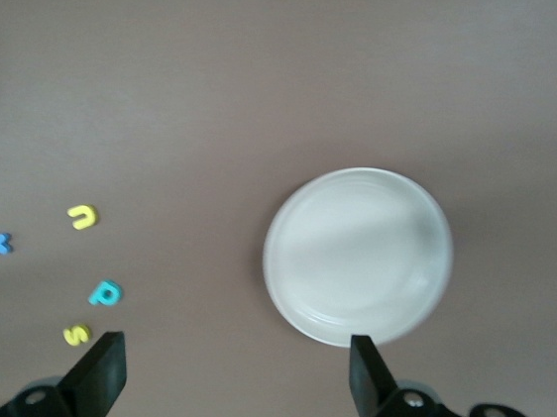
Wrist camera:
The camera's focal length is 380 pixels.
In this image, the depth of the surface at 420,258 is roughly 42.8 cm.
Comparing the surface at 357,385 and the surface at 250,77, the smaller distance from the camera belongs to the surface at 357,385.
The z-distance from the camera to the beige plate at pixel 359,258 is 43.0 cm.
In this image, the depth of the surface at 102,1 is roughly 37.1 cm.
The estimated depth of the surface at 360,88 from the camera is 40.0 cm.
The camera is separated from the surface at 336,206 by 41.6 cm.
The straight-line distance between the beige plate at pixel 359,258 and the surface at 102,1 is 37.7 cm.
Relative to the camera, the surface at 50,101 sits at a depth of 38.5 cm.
